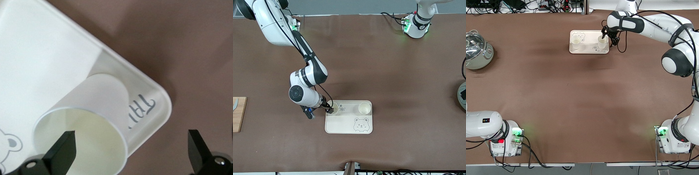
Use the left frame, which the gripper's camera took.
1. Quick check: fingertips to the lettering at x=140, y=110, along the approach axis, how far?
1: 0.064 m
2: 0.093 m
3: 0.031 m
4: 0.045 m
1
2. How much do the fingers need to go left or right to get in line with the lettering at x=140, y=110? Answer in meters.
0.007 m to the right.
